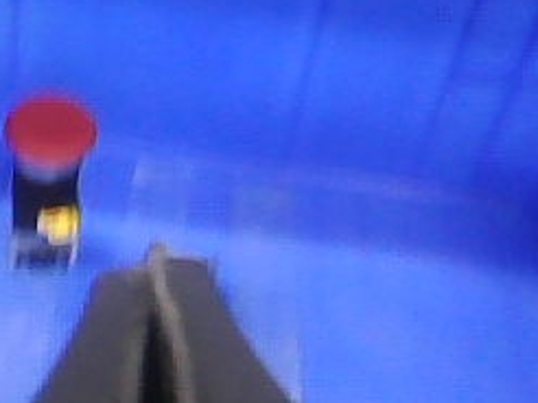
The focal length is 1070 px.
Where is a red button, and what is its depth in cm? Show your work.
Position in the image: (53, 130)
Opposite edges: (5, 131), (97, 131)
Apparent span = 97 - 5 = 92 px
Actual span ≈ 3.8 cm
Depth = focal length × actual span / apparent span = 1070 × 3.8 / 92 = 44.2 cm
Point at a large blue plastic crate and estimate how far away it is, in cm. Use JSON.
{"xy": [504, 180], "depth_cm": 51.4}
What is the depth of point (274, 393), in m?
0.087
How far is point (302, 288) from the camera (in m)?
0.479
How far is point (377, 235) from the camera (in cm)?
50.4
